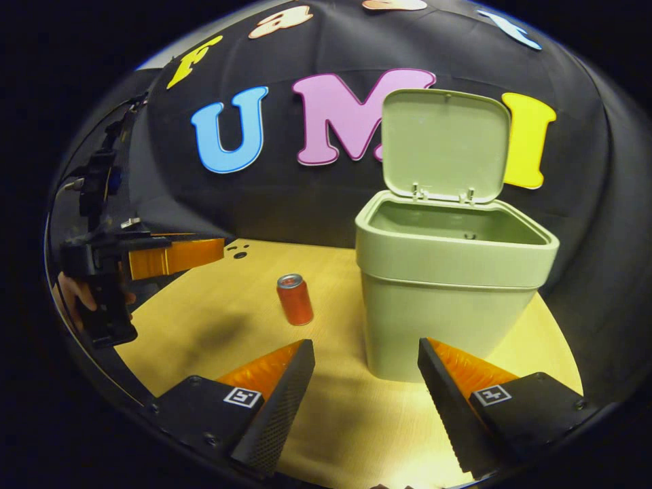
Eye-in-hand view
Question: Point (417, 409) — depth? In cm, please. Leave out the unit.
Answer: 21.4

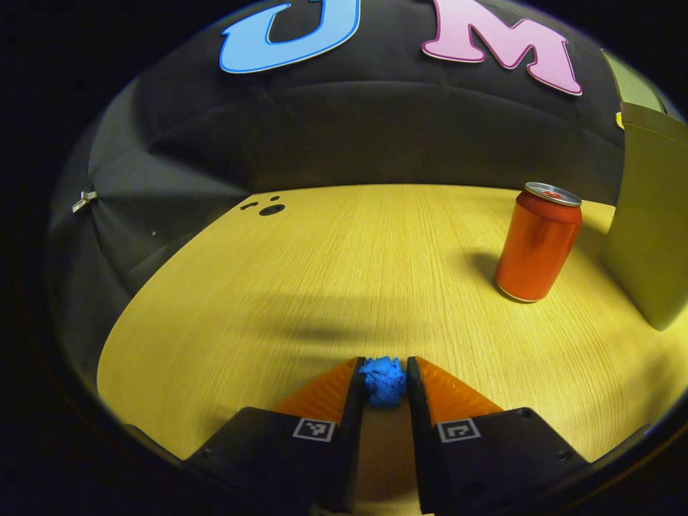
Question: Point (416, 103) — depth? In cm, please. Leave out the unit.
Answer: 30.7

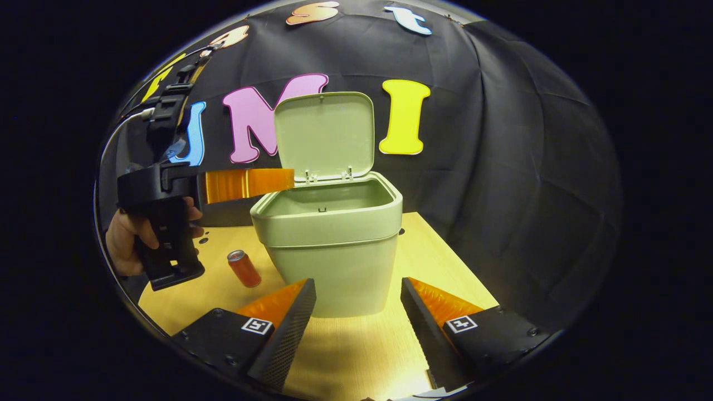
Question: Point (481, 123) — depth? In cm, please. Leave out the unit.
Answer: 49.8

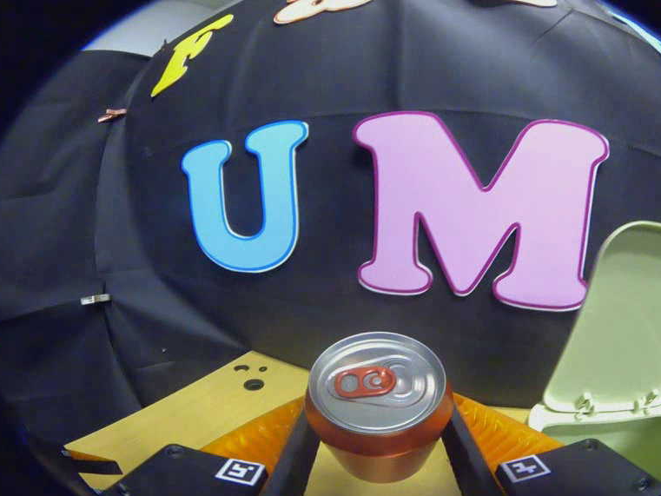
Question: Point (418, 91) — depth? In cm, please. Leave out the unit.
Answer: 31.8

